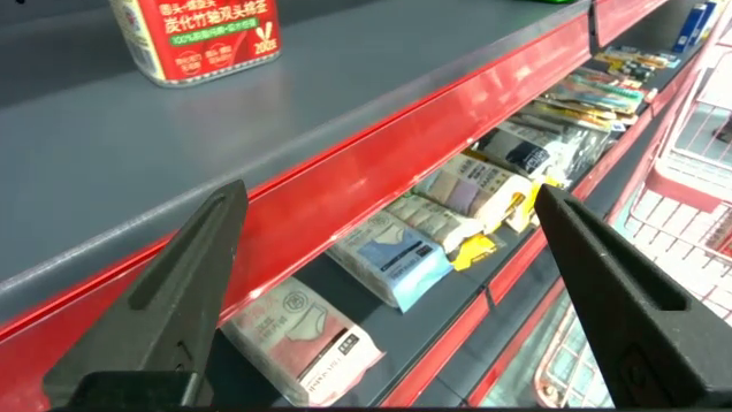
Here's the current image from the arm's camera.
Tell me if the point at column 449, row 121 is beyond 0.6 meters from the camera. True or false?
False.
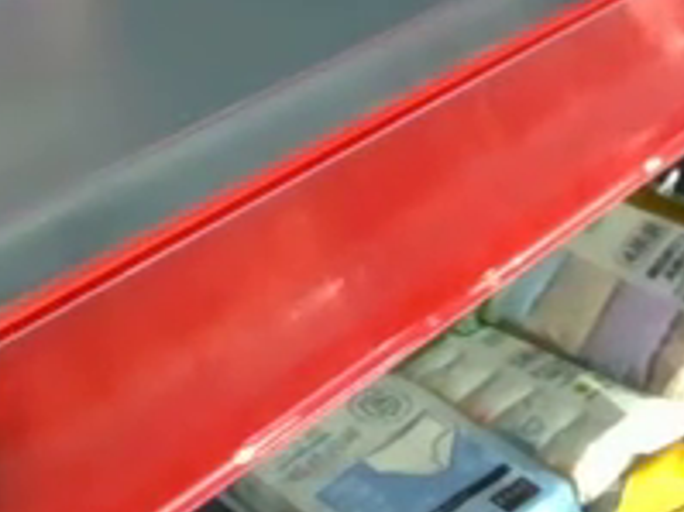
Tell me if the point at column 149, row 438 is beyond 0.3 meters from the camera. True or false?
False.
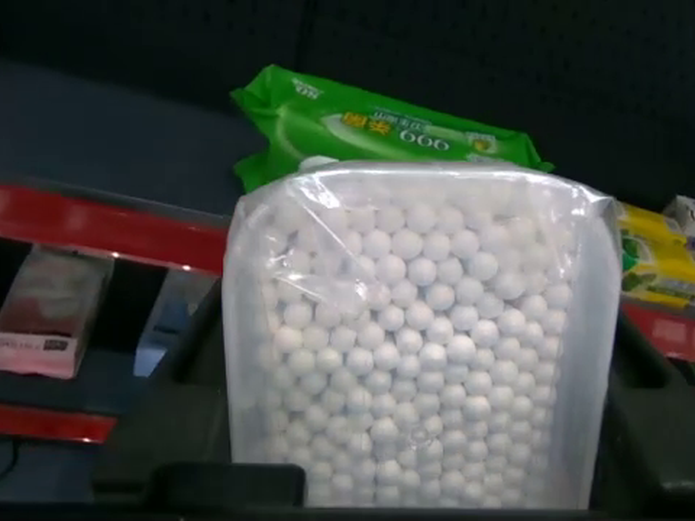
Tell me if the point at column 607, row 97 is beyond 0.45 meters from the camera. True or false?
True.
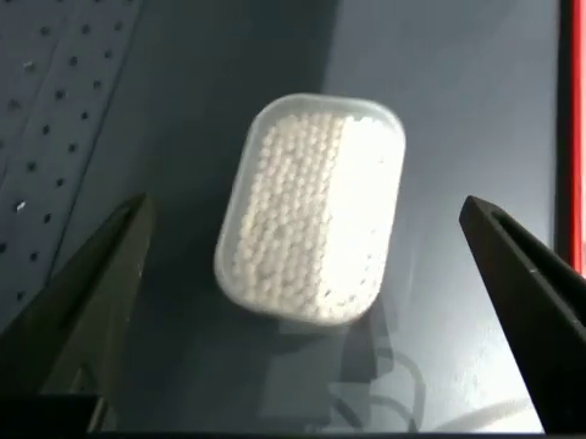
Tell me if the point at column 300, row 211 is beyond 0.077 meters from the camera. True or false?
True.
